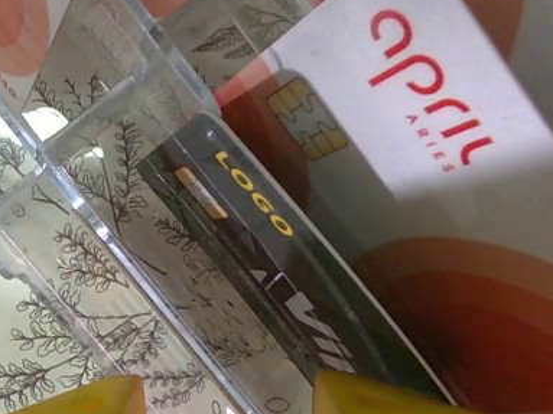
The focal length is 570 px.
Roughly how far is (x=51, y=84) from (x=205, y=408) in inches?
3.67

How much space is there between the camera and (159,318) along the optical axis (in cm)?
14.6

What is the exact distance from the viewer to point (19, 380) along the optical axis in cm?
14.1

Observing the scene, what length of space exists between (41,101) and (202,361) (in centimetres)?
7.9

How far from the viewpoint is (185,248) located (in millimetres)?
145

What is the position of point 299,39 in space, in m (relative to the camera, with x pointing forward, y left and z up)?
(0.070, -0.003, 0.021)

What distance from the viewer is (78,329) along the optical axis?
0.14 meters

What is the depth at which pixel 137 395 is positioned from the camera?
8.6 cm

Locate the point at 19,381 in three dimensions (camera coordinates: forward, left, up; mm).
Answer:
(141, 66, -45)

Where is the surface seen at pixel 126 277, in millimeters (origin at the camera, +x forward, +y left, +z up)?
(143, 39, -18)

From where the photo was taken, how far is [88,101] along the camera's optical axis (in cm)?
13.5

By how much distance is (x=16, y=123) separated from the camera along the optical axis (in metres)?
0.13

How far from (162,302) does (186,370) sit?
0.02 m

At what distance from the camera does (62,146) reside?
13.6 cm

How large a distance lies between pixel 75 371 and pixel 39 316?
1.7 cm

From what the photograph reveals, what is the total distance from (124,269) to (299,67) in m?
0.09

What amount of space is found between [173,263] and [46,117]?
4.9 cm

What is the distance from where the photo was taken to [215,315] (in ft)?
0.49
